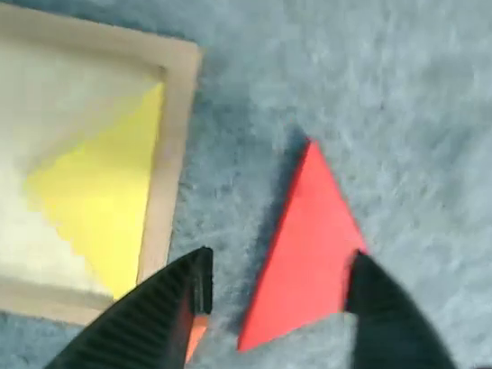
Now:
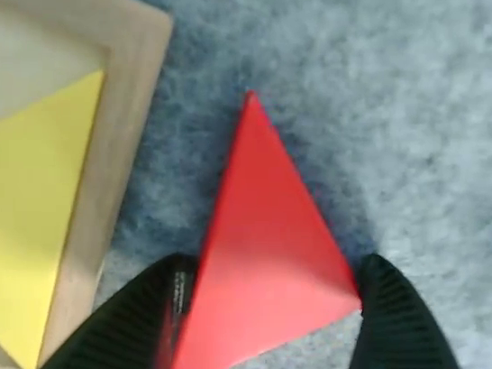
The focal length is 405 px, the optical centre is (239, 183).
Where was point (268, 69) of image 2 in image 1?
[262, 69]
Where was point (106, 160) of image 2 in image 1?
[170, 140]
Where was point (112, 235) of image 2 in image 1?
[176, 201]
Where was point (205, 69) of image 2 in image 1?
[223, 76]
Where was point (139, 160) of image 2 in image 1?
[189, 143]
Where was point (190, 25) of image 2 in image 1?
[211, 51]
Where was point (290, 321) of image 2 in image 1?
[308, 242]
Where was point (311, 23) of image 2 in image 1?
[283, 36]
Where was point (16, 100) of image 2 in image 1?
[111, 115]
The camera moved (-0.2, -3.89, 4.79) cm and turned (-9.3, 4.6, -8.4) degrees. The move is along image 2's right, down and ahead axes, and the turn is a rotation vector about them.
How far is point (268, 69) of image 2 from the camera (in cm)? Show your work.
Match in image 1: (262, 69)
Lens distortion: small
With the camera's turn undone = (262, 69) rotated by (9.3, -4.6, 8.4) degrees = (252, -3)
Disparity in y = -3 - 69 = -72 px
Pixels from centre = -3 - 183 = -186 px
Depth = (focal length * move down - pixels from centre * move ahead) / disparity = (405 * (-3.89) - (-186) * 4.79) / (-72) = (-1575.45 - (-890.94)) / (-72) = -684.51 / (-72) = 9.5 cm
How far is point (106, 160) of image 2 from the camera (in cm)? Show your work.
Match in image 1: (170, 140)
Lens distortion: small
With the camera's turn undone = (170, 140) rotated by (9.3, -4.6, 8.4) degrees = (146, 58)
Disparity in y = 58 - 160 = -102 px
Pixels from centre = 58 - 183 = -125 px
Depth = (focal length * move down - pixels from centre * move ahead) / disparity = (405 * (-3.89) - (-125) * 4.79) / (-102) = (-1575.45 - (-598.75)) / (-102) = -976.7 / (-102) = 9.6 cm
